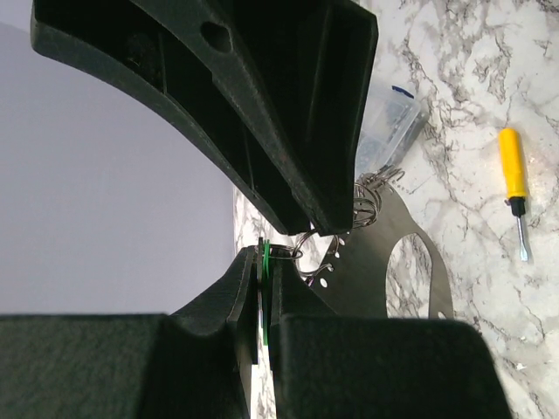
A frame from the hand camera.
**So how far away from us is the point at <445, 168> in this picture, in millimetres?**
443 mm.

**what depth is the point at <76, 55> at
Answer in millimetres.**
115 mm.

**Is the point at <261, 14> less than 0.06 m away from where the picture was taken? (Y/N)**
N.

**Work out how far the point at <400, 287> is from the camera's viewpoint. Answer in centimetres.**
46.2 cm.

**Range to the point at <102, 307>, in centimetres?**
60.5 cm.

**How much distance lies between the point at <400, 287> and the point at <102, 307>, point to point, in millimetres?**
505 mm.

